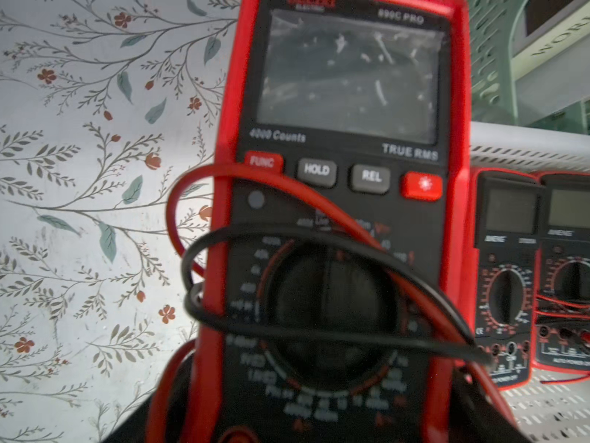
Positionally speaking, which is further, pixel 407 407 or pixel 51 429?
pixel 51 429

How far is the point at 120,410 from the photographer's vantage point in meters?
0.26

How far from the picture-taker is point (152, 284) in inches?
10.50

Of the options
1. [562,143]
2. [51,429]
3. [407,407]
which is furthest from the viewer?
[51,429]

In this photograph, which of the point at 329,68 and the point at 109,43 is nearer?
the point at 329,68

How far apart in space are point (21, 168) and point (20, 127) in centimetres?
3.8

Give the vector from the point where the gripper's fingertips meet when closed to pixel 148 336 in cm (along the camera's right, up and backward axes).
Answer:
(-15.5, -6.0, -16.9)

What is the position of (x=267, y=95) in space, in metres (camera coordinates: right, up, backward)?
(-0.008, 0.035, -0.074)

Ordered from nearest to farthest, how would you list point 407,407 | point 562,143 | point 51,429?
point 407,407
point 562,143
point 51,429

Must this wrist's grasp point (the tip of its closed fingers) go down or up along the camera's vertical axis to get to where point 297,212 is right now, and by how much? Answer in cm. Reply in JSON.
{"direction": "up", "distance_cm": 5.3}

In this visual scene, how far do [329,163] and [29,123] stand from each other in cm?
34.4

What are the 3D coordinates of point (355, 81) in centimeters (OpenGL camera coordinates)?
(1.9, 4.0, -7.5)

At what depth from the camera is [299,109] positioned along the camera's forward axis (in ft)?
0.24

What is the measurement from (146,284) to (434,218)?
0.28 meters

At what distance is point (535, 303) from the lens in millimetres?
230

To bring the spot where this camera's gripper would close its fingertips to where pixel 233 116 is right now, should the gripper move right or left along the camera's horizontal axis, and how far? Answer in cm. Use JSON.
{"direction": "left", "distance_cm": 2.3}

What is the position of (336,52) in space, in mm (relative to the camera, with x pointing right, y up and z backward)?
(13, 49, -77)

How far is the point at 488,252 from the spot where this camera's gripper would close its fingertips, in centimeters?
19.8

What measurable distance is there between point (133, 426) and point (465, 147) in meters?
0.11

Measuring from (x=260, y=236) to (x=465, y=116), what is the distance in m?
0.07

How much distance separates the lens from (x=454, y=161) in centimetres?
6.7

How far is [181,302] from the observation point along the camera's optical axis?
26.8 cm

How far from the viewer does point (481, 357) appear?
6.0 cm

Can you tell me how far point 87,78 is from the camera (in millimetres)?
271

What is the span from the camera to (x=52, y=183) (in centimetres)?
26.3

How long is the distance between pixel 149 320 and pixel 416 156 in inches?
11.47

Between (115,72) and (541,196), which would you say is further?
(115,72)
